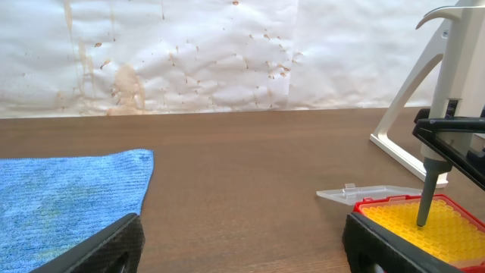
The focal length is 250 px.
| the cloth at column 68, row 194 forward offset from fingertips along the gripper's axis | 18.4 cm. |
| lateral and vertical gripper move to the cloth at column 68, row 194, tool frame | 24.9 cm left, then 15.0 cm down. |
